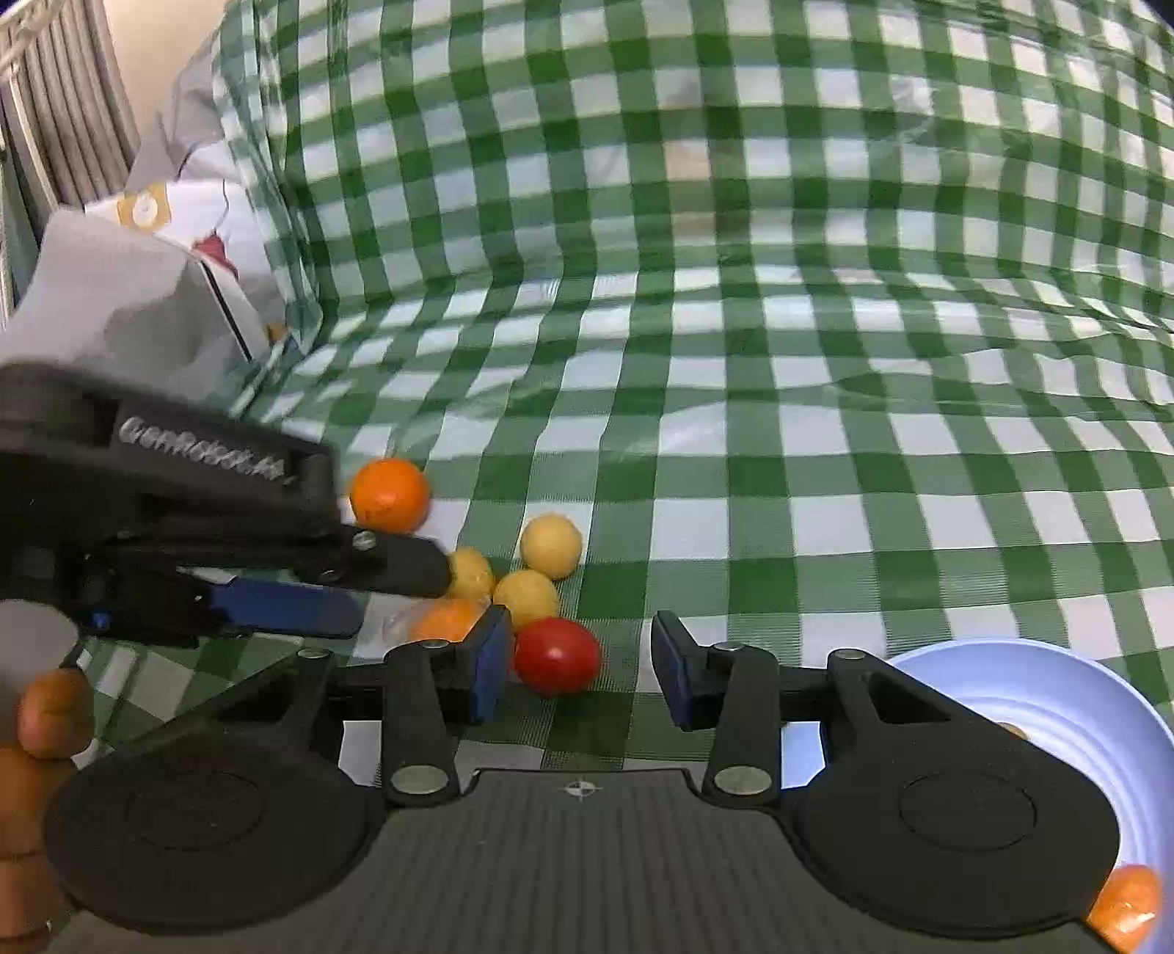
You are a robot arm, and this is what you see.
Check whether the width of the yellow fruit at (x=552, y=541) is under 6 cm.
Yes
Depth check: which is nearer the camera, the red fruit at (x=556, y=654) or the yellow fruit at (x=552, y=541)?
Comparing the red fruit at (x=556, y=654) with the yellow fruit at (x=552, y=541), the nearer to the camera is the red fruit.
